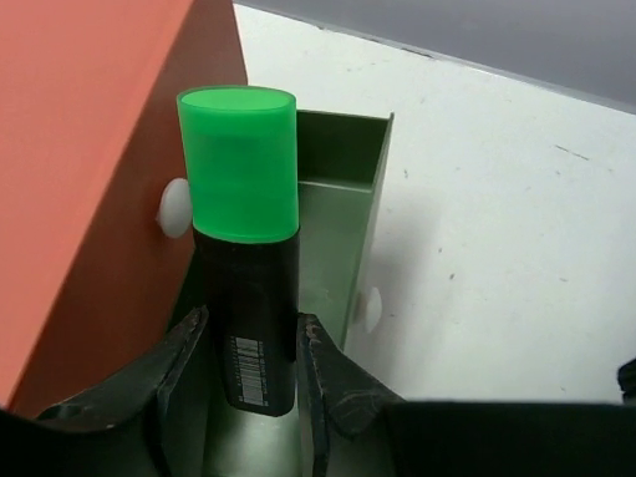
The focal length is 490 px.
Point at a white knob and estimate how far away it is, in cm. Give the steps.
Pixel: (173, 217)
Opposite edges: (174, 179), (174, 237)
Span in the image = 237 − 179 = 58 px
Real span ≈ 2.0 cm
Distance = focal length × real span ÷ span in the image = 490 × 2.0 ÷ 58 = 16.9 cm
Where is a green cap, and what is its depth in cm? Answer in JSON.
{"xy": [237, 127], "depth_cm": 10.1}
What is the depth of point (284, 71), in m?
0.447
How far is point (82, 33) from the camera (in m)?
0.167
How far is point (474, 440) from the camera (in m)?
0.032
